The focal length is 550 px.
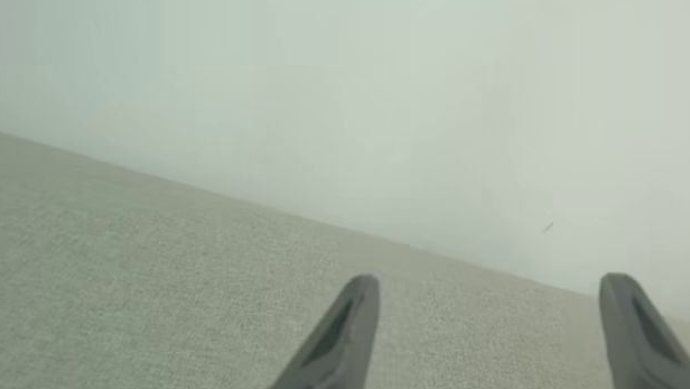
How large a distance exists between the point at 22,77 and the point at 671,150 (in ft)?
2.068

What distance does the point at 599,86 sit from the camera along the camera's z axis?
0.524m

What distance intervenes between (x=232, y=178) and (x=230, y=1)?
0.161 metres

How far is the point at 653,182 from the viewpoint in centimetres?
55.4

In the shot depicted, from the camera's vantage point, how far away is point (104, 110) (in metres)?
0.572

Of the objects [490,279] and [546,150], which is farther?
[546,150]

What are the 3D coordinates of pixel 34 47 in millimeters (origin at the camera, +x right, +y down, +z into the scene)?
(-261, -123, 557)

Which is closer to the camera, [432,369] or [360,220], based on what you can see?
[432,369]

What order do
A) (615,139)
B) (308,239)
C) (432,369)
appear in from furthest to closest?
(615,139), (308,239), (432,369)

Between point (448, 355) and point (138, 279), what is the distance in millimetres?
163

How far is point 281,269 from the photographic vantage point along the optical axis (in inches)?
13.19

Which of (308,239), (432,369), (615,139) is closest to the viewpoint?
(432,369)

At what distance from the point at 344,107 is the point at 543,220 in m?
0.243

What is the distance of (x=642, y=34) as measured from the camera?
503 mm

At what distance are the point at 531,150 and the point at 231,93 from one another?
11.64 inches

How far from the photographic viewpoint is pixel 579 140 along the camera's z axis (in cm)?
54.5

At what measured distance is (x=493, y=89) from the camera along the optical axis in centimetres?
53.5

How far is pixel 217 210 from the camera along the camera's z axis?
393 mm

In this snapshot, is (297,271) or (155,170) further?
(155,170)

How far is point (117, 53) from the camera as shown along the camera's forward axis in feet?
1.814

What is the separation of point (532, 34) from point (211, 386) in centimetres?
43.1

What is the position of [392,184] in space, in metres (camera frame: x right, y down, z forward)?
(0.051, -0.011, 0.578)

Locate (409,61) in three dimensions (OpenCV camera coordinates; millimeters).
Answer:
(63, -125, 533)
